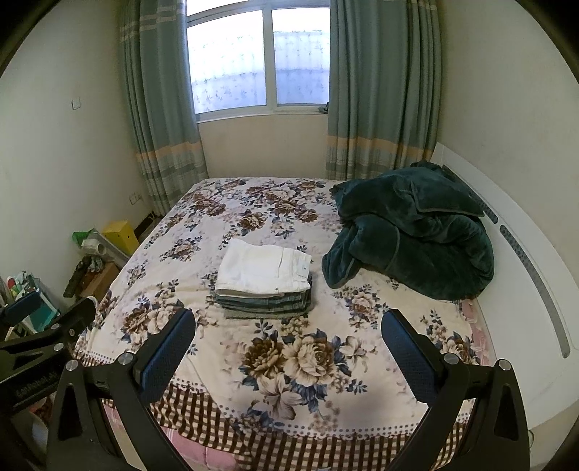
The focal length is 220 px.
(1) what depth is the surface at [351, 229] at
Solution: about 1.026 m
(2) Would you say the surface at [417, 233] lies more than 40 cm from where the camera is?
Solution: yes
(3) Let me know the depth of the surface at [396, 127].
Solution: about 1.399 m
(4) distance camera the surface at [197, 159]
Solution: about 1.854 m
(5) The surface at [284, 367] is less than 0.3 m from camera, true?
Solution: no
